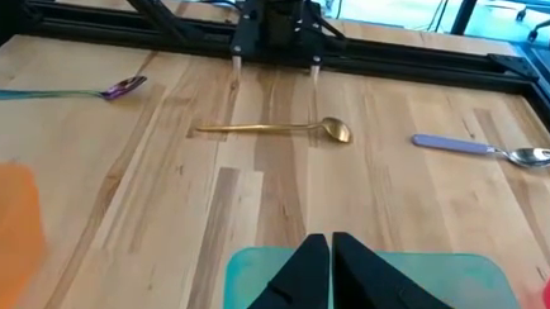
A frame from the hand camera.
How far is the surface at (309, 146) from me, looking through this camera? [centimeters] Just the number.
46.0
Tell me the distance from the viewpoint to the surface at (299, 213). [centimeters] Just the number.
38.3
I'm wondering how far the surface at (271, 22) is from the surface at (90, 167). [centimeters] Just the number.
29.7
Guess how far the surface at (271, 22) is from the lens. [centimeters] Just the number.
55.6
please estimate depth for the surface at (350, 258)
[centimeters] Just the number.
8.5
